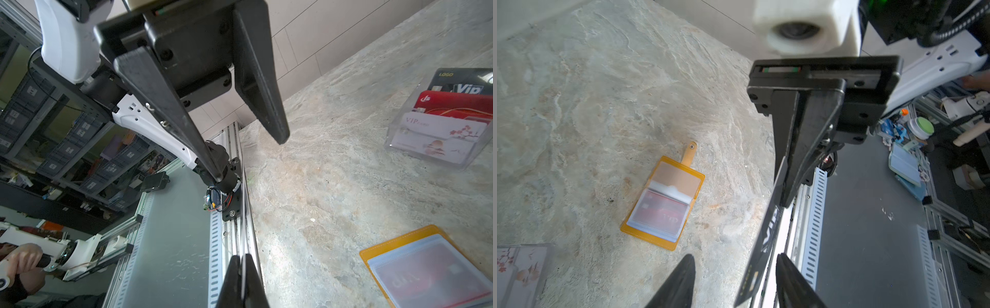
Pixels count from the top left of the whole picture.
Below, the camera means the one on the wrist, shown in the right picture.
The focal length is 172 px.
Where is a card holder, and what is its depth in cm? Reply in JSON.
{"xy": [635, 229], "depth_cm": 31.9}
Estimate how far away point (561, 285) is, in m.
0.266
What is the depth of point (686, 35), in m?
0.583
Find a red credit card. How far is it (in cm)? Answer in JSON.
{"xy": [662, 213], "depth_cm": 33.6}
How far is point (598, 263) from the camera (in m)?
0.290
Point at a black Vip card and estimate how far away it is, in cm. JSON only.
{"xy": [766, 235], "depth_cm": 12.2}
